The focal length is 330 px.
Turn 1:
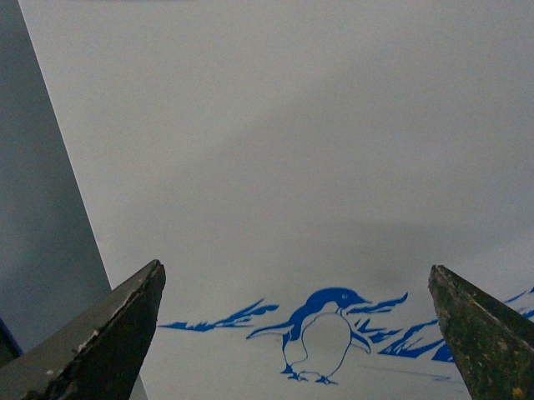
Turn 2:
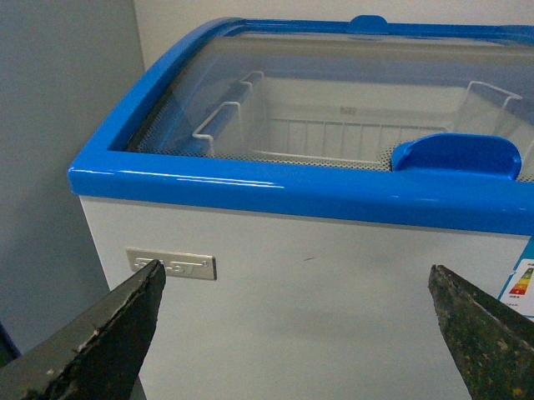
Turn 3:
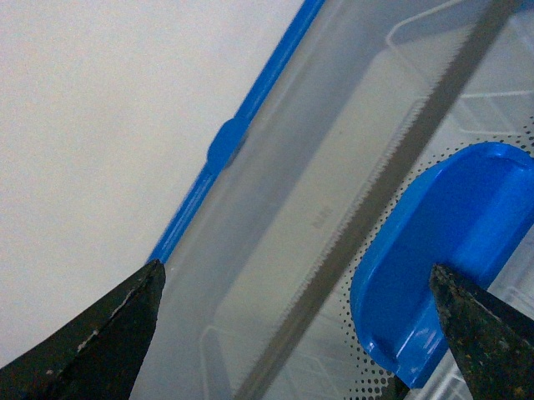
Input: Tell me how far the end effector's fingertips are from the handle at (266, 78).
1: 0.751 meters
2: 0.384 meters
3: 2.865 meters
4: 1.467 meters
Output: 2: 0.384 meters
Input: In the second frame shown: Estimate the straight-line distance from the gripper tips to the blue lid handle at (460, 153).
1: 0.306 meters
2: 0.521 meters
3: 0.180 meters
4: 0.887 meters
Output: 3: 0.180 meters
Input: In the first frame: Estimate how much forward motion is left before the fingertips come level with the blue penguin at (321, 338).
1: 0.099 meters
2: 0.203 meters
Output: 1: 0.099 meters
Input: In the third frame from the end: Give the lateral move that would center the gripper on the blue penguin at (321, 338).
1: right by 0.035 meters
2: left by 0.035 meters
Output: 1: right by 0.035 meters
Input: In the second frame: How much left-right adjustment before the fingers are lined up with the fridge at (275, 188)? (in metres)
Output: Left by 0.003 meters
